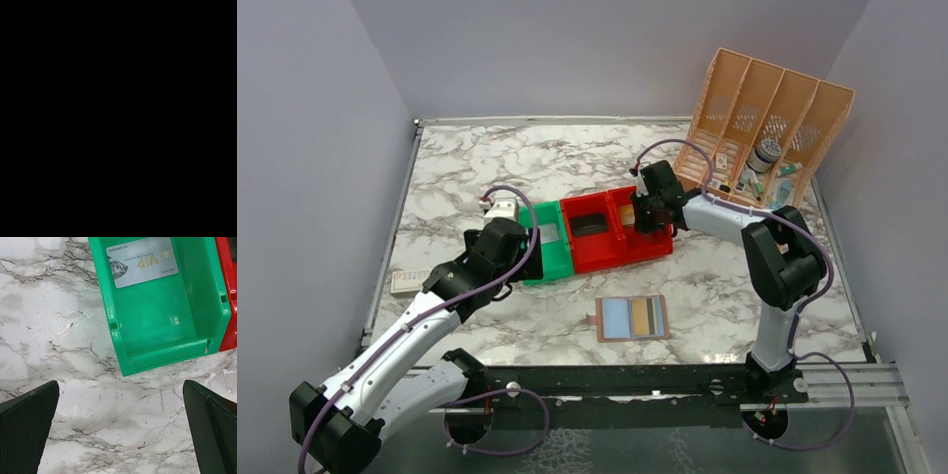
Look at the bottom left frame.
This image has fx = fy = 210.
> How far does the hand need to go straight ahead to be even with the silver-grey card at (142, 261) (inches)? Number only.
7.7
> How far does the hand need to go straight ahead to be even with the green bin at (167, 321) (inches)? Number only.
5.5
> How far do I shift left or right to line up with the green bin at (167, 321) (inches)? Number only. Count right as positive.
2.2
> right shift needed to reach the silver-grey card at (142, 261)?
yes
